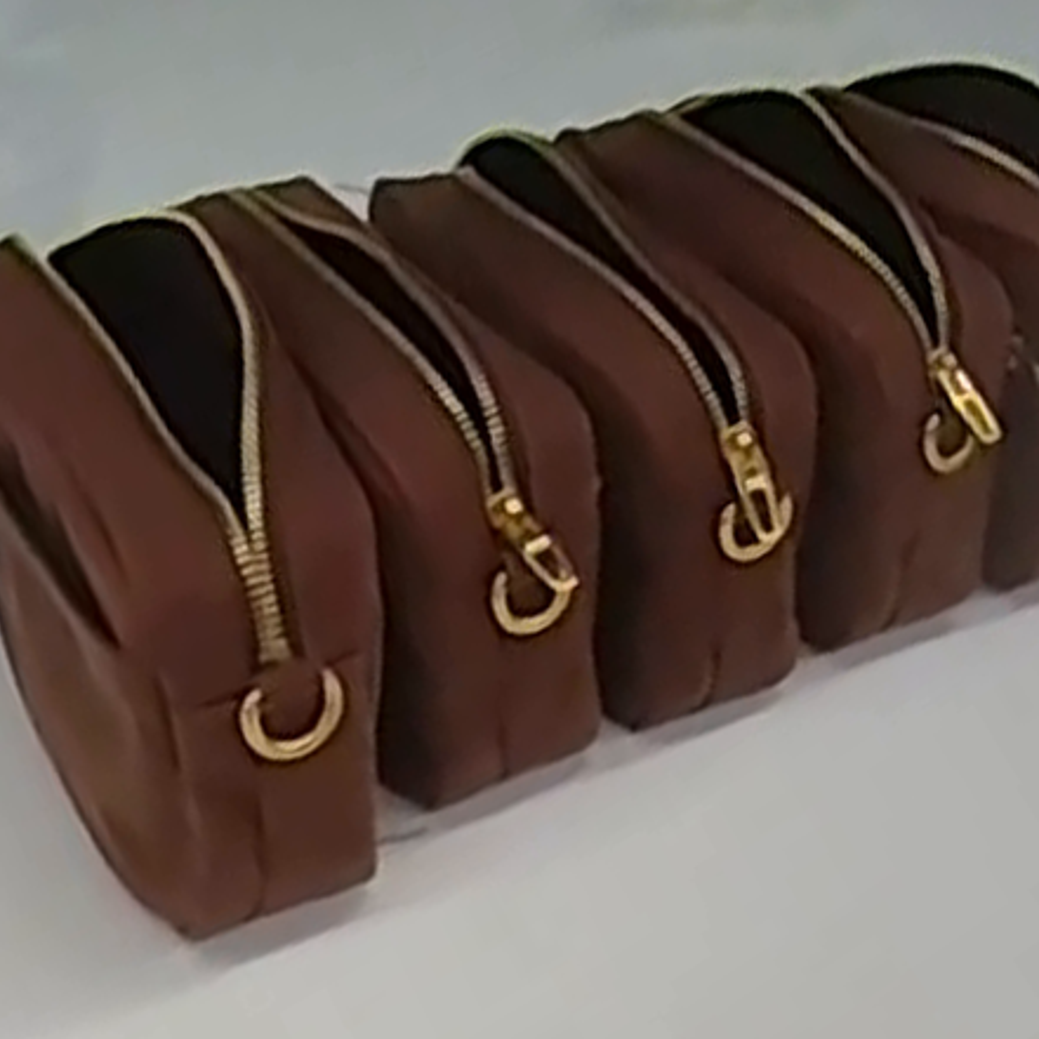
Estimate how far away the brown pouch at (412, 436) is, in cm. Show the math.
Edge pixels: (304, 176), (512, 780)
Actual size ≈ 17.7 cm
Apparent size = √((512 − 304)² + (780 − 176)²) = 639 px
Focal length ≈ 1870 px
Depth = focal length × actual size / apparent size = 1870 × 17.7 / 639 = 51.8 cm
